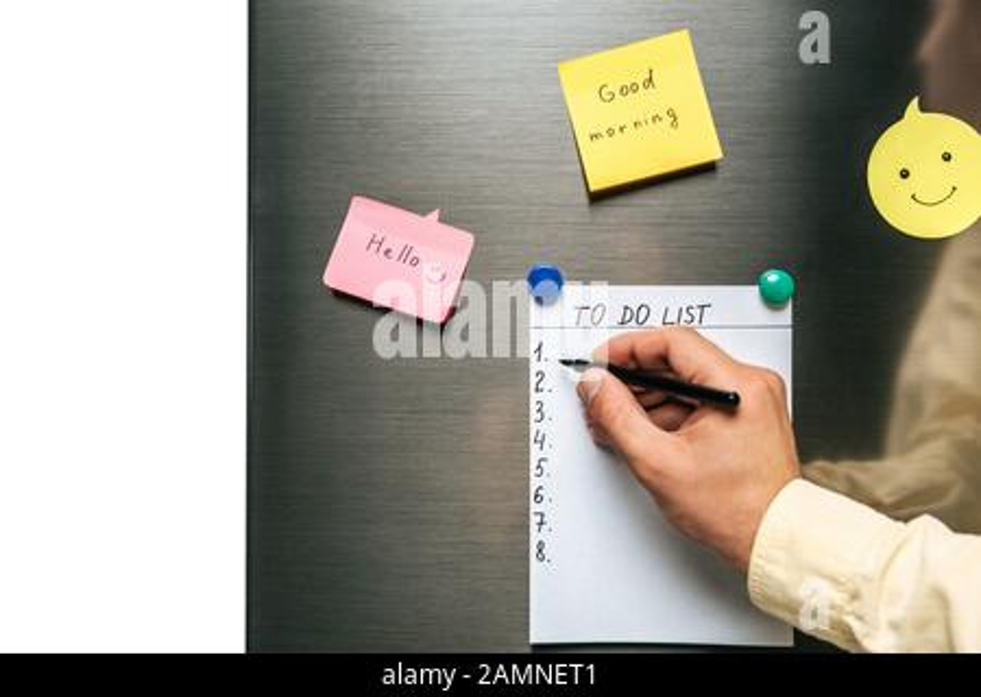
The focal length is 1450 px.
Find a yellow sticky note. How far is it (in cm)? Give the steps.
Position in the image: (639, 112)
Endpoints: (576, 133), (703, 88)
Span in the image = sqrt((703 - 576)^2 + (133 - 88)^2) = 135 px
Actual span ≈ 7.7 cm
Depth = focal length * actual span / span in the image = 1450 * 7.7 / 135 = 82.7 cm
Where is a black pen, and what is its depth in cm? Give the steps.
Position in the image: (661, 384)
Endpoints: (559, 360), (737, 401)
Span in the image = sqrt((737 - 559)^2 + (401 - 360)^2) = 183 px
Actual span ≈ 10.3 cm
Depth = focal length * actual span / span in the image = 1450 * 10.3 / 183 = 81.6 cm
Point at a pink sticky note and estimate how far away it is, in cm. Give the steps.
Position in the image: (400, 260)
Endpoints: (336, 242), (461, 279)
Span in the image = sqrt((461 - 336)^2 + (279 - 242)^2) = 130 px
Actual span ≈ 7.5 cm
Depth = focal length * actual span / span in the image = 1450 * 7.5 / 130 = 83.7 cm
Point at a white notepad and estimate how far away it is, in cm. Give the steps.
Position in the image: (602, 499)
Endpoints: (624, 639), (637, 286)
Span in the image = sqrt((637 - 624)^2 + (639 - 286)^2) = 353 px
Actual span ≈ 20.3 cm
Depth = focal length * actual span / span in the image = 1450 * 20.3 / 353 = 83.4 cm
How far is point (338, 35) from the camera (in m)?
0.84
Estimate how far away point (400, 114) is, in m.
0.84
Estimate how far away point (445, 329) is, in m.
0.84
